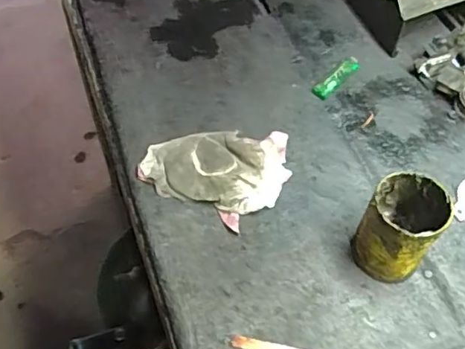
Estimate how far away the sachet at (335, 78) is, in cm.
74.0
